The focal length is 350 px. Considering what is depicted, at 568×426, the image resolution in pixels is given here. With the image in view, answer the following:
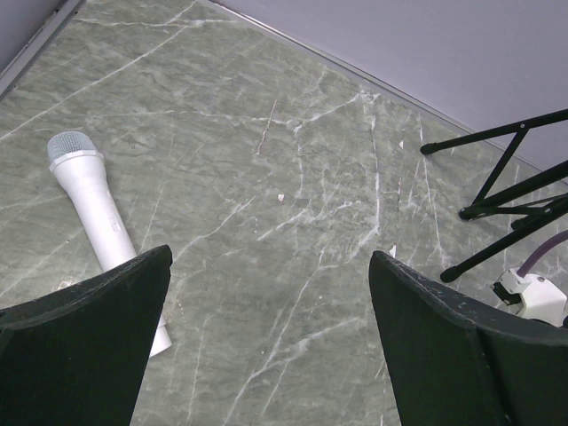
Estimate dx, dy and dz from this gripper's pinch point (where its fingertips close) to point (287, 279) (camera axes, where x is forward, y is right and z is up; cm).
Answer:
(26.4, 1.1, -5.8)

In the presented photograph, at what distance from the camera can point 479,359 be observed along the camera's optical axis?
0.214 feet

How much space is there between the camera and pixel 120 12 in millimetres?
468

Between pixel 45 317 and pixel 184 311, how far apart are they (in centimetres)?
29.7

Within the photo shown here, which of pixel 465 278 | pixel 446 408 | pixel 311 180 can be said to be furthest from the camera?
pixel 465 278

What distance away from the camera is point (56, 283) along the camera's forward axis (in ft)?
1.068

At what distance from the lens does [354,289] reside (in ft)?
1.446

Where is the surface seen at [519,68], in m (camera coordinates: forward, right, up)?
(0.566, 0.390, 0.241)

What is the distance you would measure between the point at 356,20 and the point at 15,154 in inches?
19.78

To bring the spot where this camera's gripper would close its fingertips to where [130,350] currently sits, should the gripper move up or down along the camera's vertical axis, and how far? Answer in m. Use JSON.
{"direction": "down", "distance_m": 0.026}

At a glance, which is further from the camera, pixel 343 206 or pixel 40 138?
pixel 343 206

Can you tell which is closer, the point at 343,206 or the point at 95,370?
the point at 95,370

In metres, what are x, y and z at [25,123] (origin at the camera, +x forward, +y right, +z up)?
(0.369, -0.277, 0.098)

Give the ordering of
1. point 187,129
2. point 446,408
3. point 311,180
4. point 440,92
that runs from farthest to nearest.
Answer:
point 440,92, point 311,180, point 187,129, point 446,408

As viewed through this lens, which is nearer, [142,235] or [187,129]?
[142,235]

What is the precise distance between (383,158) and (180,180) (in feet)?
1.039

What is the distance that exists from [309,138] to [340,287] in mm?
219

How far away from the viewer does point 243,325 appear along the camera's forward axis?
0.375m

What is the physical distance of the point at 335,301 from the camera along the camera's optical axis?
0.425 metres

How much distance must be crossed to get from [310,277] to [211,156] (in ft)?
0.636

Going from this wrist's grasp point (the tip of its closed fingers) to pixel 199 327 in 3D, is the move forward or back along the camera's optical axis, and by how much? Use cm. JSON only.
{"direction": "forward", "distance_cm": 20.9}

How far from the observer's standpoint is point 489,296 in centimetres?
52.1

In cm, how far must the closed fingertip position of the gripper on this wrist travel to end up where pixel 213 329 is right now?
24.5

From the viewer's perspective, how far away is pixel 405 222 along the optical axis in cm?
51.5

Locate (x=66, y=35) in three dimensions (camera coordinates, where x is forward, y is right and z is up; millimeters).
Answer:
(427, -269, 224)

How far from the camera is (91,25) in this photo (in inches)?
17.51

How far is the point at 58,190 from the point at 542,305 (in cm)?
49.0
